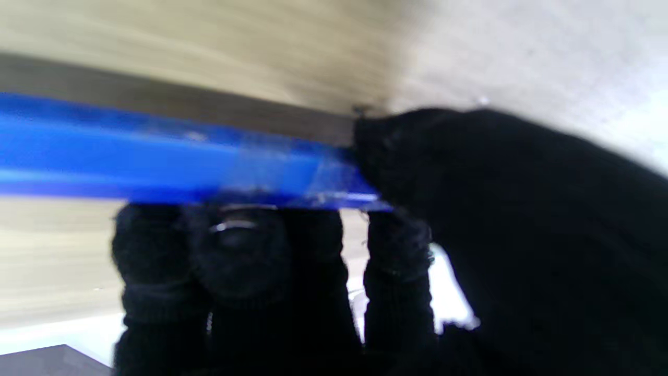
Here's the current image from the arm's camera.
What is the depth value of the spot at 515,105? 0.076 meters
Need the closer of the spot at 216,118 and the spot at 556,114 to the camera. The spot at 216,118
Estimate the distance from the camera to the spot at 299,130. 0.071 meters
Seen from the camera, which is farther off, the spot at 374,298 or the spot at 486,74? The spot at 374,298
